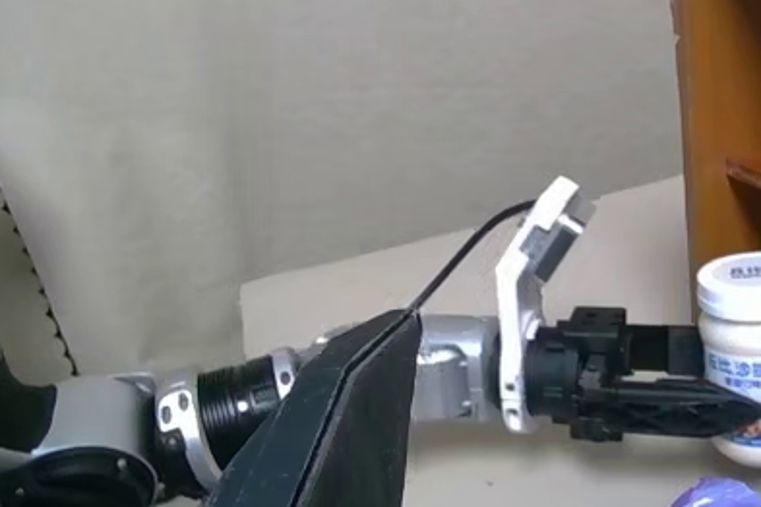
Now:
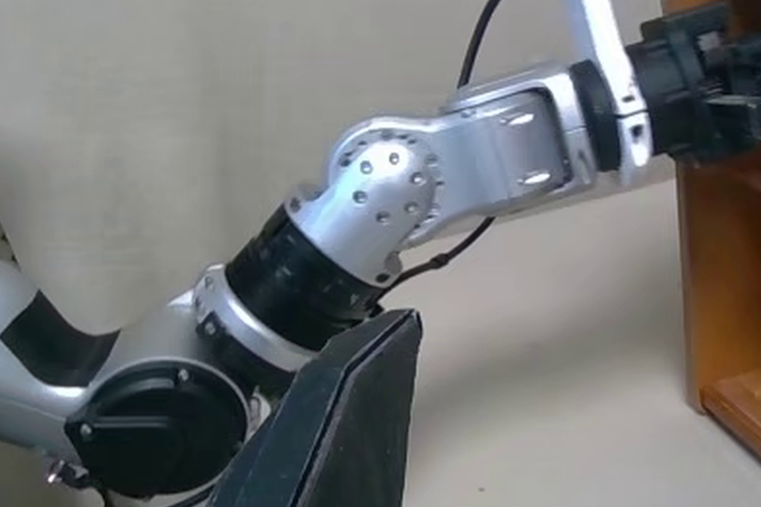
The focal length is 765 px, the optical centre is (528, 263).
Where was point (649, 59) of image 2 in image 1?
moved
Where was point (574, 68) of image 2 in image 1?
moved
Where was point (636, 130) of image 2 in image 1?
moved
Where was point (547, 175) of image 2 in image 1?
moved
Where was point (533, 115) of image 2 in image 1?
moved
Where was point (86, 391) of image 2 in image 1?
moved
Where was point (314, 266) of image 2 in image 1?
moved
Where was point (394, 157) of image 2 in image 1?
moved
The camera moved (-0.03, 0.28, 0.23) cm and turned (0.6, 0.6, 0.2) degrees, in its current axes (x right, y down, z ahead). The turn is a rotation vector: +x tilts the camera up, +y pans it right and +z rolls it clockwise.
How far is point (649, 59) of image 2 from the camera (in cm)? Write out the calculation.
Match in image 1: it moved, so can't triangulate
Depth ≈ 28.7 cm
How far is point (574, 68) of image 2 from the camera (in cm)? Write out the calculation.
Match in image 1: it moved, so can't triangulate
Depth ≈ 28.8 cm
